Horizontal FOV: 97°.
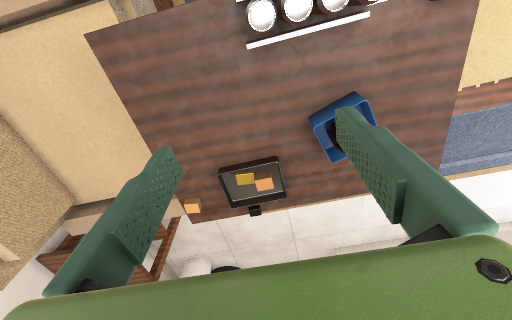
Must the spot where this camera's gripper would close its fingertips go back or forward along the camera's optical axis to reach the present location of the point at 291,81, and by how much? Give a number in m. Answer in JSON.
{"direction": "forward", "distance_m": 0.385}

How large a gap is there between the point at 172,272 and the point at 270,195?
2068 mm

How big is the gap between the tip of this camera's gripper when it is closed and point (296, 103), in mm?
445

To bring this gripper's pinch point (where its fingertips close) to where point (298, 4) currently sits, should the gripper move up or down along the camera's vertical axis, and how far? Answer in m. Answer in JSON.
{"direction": "up", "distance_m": 0.238}

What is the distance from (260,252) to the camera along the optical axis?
2141 mm

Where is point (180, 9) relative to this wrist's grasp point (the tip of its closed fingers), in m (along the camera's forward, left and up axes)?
(0.307, 0.149, 0.290)

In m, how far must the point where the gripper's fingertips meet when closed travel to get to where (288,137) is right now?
0.475

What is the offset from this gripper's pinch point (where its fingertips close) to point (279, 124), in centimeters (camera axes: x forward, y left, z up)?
(44.3, -6.3, 8.2)

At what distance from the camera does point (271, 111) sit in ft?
1.870

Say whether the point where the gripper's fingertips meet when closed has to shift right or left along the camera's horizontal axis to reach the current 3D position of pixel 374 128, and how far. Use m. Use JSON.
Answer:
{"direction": "right", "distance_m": 0.056}

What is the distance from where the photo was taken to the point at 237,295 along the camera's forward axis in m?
0.043

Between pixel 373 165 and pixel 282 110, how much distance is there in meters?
0.495

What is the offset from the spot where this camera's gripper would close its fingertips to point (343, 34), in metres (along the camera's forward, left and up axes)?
(0.333, -0.187, 0.255)

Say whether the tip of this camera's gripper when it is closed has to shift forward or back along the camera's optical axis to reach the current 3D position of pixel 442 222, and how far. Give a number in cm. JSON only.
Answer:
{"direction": "back", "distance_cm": 8.5}

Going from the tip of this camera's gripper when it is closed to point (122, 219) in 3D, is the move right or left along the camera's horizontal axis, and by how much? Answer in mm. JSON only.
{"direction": "left", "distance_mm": 53}

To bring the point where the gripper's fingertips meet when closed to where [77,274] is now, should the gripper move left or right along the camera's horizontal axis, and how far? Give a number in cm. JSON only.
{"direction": "left", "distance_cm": 5.7}

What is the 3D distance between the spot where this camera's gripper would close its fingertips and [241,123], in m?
0.450

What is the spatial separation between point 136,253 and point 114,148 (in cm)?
94.1

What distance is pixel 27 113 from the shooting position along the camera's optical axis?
808mm

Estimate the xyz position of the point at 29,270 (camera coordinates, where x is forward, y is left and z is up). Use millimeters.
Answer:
(1123, 1124, -548)
